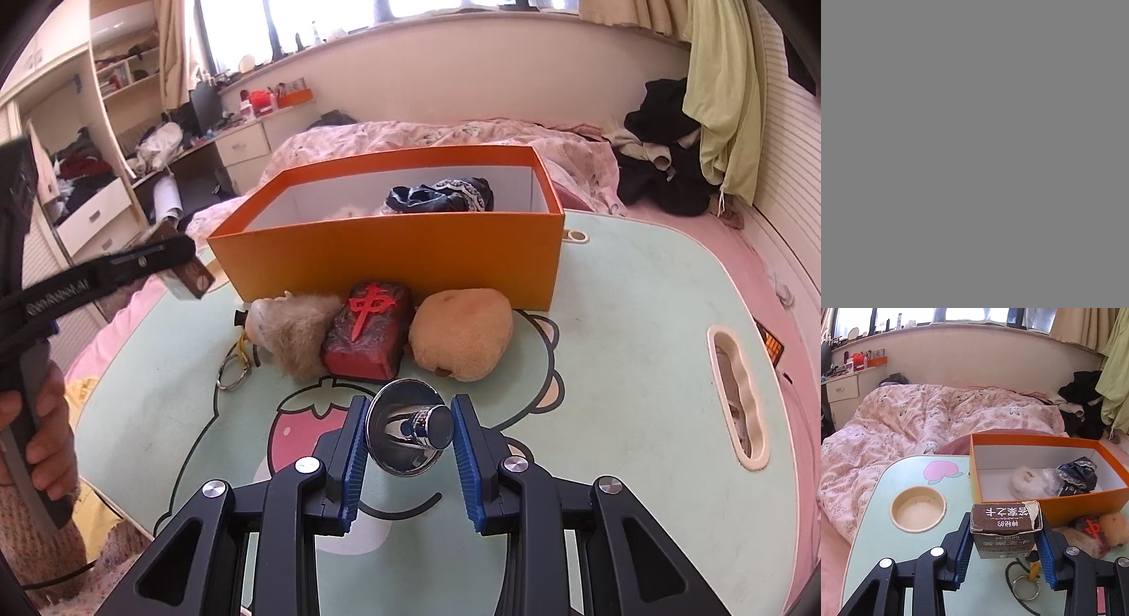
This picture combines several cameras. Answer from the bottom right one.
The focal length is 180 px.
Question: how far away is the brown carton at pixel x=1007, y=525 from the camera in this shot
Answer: ~0.091 meters

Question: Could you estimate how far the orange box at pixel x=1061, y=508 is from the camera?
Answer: ~0.166 meters

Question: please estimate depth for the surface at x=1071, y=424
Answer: ~0.876 meters

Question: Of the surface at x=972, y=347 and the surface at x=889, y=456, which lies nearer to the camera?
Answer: the surface at x=889, y=456

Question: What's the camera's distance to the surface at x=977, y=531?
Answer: ~0.089 meters

